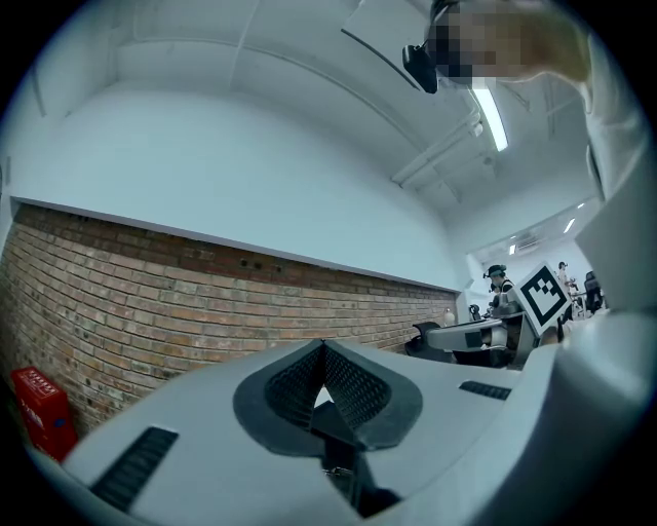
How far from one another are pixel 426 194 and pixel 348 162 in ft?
6.618

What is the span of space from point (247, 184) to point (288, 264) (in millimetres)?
536

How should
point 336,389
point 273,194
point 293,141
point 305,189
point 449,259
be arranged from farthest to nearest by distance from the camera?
point 449,259
point 293,141
point 305,189
point 273,194
point 336,389

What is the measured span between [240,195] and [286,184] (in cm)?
31.8

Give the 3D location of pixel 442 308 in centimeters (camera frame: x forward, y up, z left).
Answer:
(192.7, -67.6, -169.0)

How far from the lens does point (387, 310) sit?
125.3cm

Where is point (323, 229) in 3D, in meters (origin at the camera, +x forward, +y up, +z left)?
(0.976, 0.214, 0.027)

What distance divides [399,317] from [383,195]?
1.291 meters

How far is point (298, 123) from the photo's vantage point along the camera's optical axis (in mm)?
1236

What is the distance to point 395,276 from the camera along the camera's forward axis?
4.111 feet

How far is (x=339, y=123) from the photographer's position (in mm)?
1534

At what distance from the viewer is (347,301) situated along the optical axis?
1064 millimetres

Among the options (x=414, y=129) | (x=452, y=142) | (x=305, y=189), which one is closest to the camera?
(x=305, y=189)

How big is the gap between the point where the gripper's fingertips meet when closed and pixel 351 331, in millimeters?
999

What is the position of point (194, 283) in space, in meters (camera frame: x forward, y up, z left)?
(0.617, -0.099, 0.654)

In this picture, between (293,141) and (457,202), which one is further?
(457,202)

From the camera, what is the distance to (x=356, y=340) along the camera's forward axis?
39.47 inches

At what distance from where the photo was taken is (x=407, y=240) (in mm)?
1551

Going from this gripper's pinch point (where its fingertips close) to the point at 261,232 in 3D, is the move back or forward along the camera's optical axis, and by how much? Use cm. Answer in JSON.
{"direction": "forward", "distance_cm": 63.8}

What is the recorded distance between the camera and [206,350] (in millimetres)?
554

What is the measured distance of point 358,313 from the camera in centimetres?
108.3

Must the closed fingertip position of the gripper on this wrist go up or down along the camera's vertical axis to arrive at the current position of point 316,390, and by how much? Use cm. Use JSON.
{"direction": "down", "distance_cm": 3.7}

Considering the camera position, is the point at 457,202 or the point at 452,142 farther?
the point at 457,202

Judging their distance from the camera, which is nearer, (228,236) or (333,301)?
(228,236)

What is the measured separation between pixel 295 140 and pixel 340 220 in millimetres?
852

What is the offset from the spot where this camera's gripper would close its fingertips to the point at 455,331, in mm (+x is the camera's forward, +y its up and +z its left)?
(39, -30, -147)

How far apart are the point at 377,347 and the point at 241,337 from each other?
95.0 centimetres
